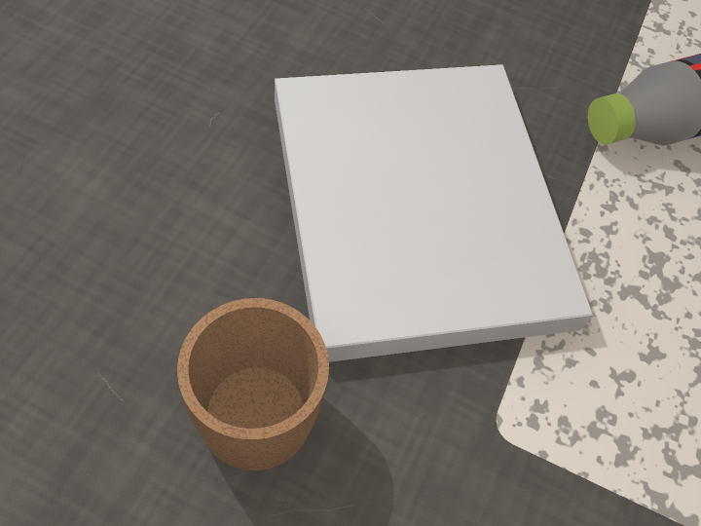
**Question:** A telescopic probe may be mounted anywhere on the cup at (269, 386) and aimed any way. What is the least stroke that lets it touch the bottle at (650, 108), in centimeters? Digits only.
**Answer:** 24.4

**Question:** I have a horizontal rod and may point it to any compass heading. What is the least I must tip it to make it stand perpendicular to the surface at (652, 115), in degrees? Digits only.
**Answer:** 38

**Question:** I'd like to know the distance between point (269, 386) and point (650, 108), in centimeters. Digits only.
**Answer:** 29.0

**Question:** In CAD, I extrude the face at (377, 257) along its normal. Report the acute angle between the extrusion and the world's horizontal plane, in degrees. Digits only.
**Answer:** 90

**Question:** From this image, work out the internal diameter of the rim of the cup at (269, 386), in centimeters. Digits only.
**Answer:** 5.7

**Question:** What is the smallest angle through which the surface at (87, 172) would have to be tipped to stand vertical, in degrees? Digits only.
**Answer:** 90

